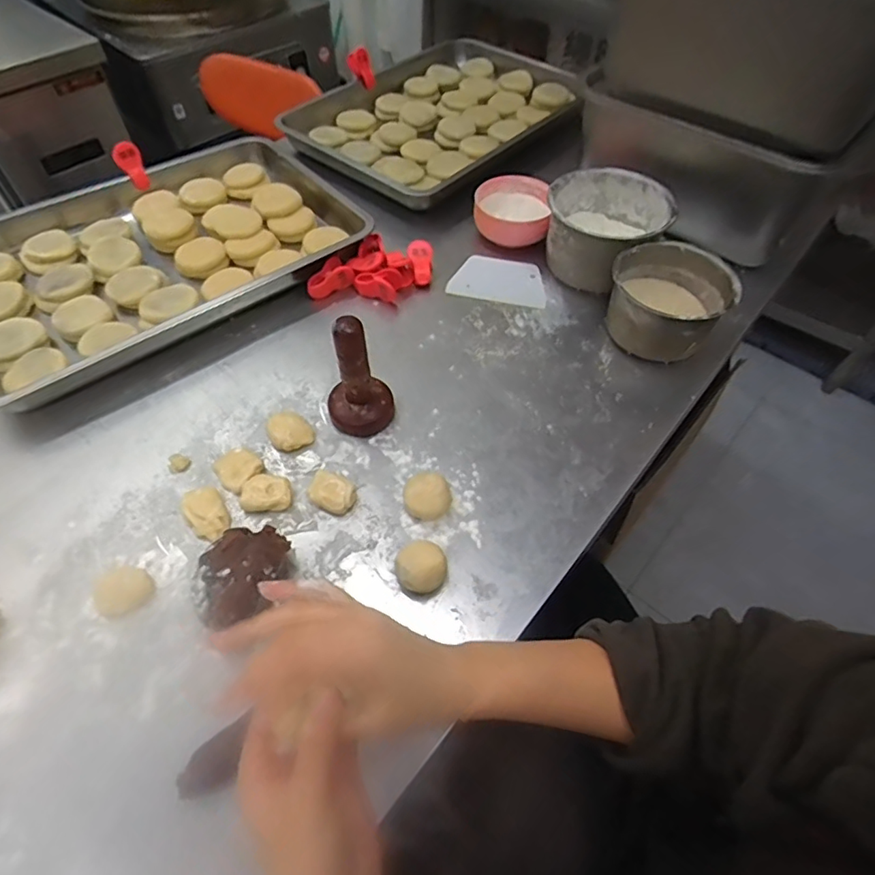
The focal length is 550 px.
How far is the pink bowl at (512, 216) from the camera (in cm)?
76.4
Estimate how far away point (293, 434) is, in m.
0.552
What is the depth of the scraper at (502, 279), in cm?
71.3
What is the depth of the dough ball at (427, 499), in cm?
50.7
